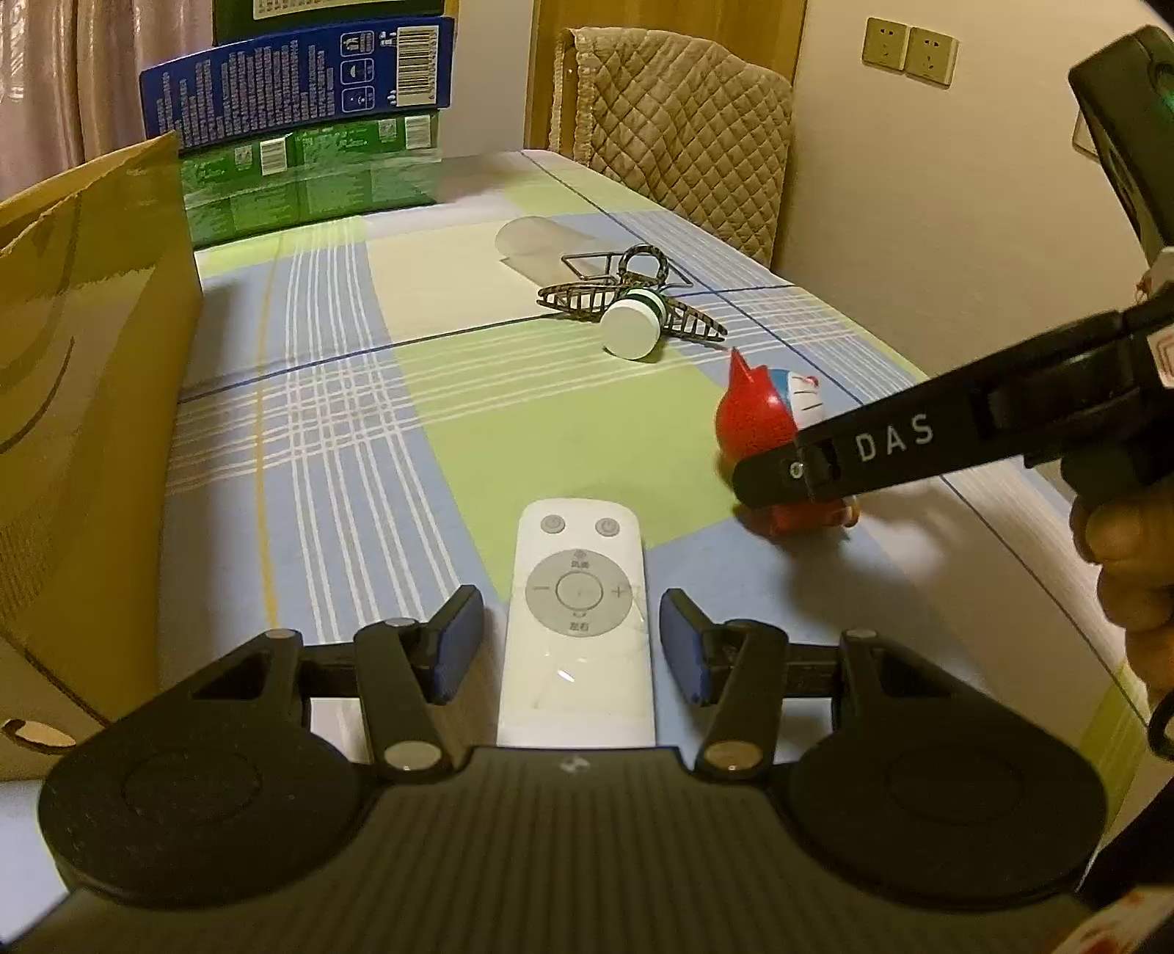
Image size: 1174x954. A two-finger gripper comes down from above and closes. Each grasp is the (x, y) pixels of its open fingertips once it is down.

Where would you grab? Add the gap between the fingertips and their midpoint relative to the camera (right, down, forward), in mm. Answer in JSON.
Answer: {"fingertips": [[584, 329], [734, 336]], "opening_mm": 88, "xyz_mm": [49, -75, 298]}

